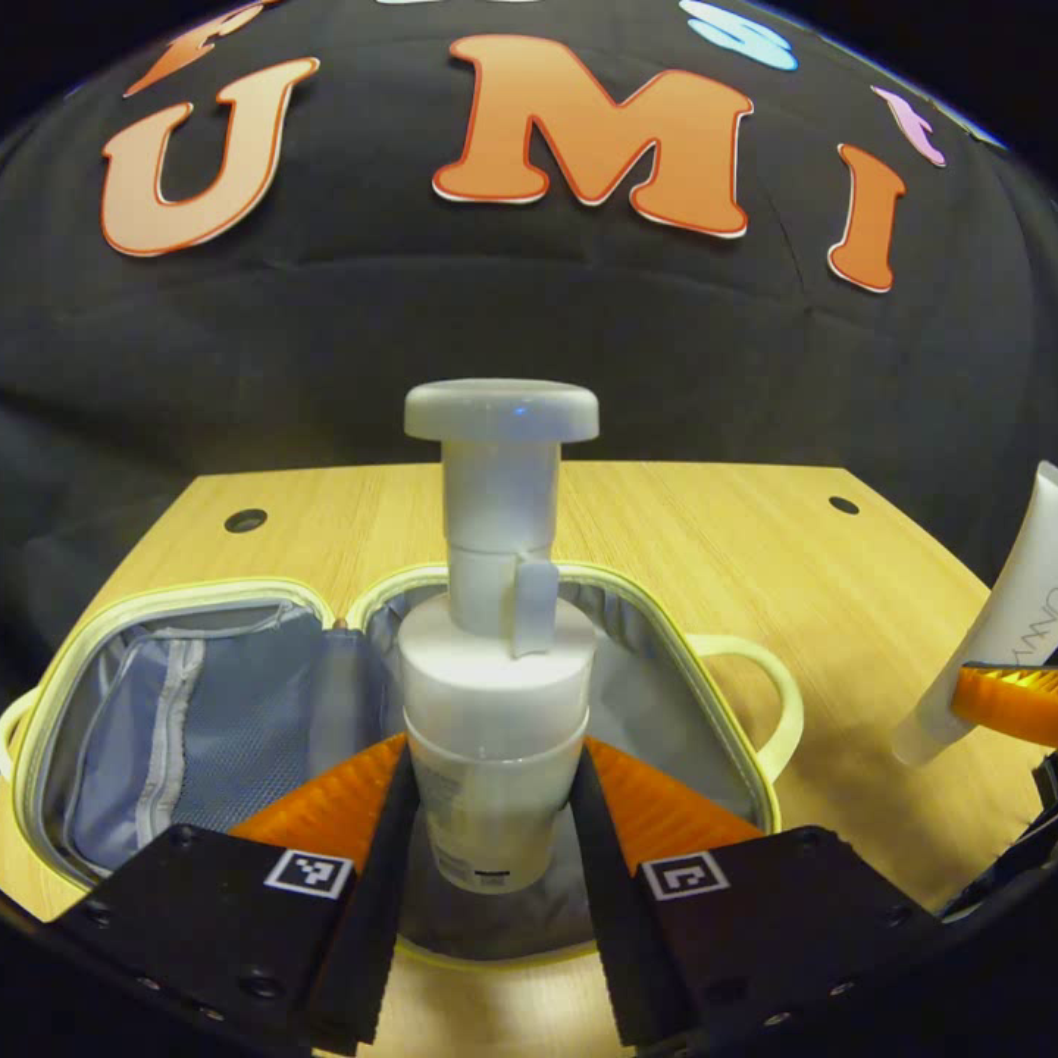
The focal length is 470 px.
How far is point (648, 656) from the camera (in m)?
0.16
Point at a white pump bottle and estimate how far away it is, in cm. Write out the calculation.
Pixel: (494, 644)
Opposite edges: (399, 633), (595, 640)
Size in pixels = √((595 − 399)² + (640 − 633)²) = 196 px
Physical size ≈ 3.8 cm
Distance = focal length × physical size / size in pixels = 470 × 3.8 / 196 = 9.1 cm
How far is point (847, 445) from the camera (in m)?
0.32
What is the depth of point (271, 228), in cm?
17.0
